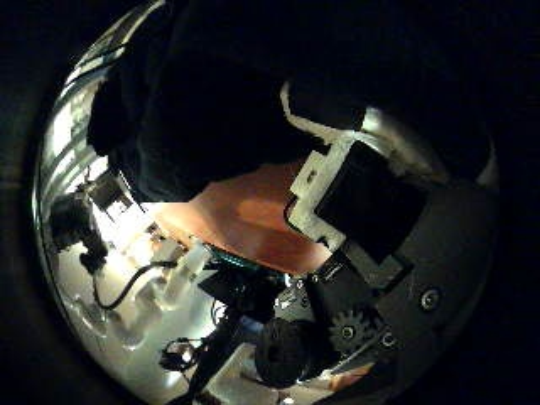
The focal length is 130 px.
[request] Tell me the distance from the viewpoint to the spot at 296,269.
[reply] 18.5 cm
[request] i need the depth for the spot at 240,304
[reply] 39.6 cm
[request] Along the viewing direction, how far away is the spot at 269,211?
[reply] 12.4 cm
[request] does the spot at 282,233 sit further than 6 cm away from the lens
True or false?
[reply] true
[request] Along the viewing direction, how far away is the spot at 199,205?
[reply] 17.9 cm
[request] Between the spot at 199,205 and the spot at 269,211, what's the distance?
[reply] 11.6 cm
